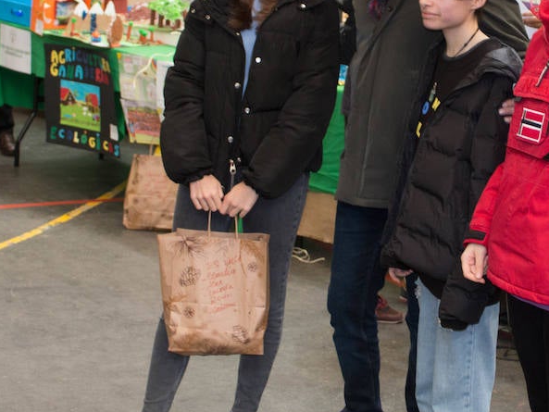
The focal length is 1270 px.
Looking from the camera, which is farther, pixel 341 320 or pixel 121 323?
pixel 121 323

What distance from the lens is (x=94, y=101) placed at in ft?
23.3

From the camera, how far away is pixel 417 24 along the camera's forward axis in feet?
11.2

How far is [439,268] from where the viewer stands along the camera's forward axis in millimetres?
3143

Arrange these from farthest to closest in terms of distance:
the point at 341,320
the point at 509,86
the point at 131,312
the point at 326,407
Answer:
the point at 131,312 → the point at 326,407 → the point at 341,320 → the point at 509,86

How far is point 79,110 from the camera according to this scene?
7.21 metres

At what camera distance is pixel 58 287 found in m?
5.68

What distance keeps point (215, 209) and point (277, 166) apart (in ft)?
0.70

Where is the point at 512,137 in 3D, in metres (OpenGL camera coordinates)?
(0.56, 0.16, -2.95)

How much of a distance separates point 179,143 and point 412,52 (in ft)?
2.34

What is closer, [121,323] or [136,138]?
[121,323]

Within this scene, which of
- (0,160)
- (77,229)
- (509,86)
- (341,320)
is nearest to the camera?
(509,86)

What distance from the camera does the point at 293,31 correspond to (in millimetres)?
3598

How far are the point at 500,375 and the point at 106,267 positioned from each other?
6.71ft

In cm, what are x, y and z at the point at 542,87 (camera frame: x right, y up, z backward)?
(62, 27, -289)

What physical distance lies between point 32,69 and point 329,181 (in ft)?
7.30

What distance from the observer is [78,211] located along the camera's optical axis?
694 centimetres

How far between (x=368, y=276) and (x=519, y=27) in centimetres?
83

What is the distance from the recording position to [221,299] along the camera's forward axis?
3611 mm

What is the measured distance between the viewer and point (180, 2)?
750cm

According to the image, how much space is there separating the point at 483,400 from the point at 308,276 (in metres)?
2.75

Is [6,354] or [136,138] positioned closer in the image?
[6,354]

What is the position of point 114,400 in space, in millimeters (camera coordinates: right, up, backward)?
(-545, -666, -4484)
